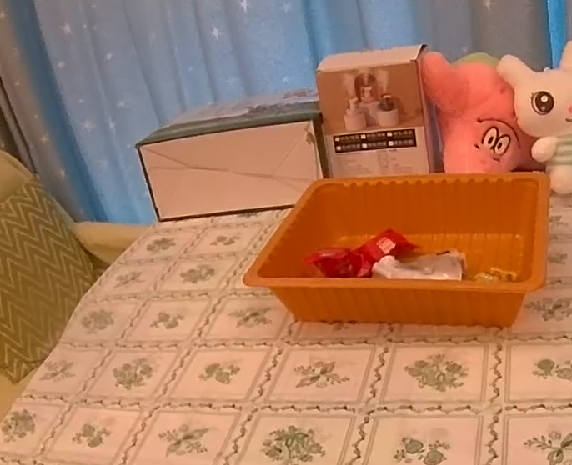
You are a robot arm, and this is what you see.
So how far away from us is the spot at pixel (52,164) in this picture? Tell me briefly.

Somewhere near 65.7 in.

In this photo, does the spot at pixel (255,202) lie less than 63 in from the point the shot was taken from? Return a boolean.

True

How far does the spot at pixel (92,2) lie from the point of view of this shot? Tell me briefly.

55.1 in.

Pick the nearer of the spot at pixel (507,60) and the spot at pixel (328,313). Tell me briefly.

The spot at pixel (328,313), I think.

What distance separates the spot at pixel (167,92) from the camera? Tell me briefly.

Looks like 54.5 in.

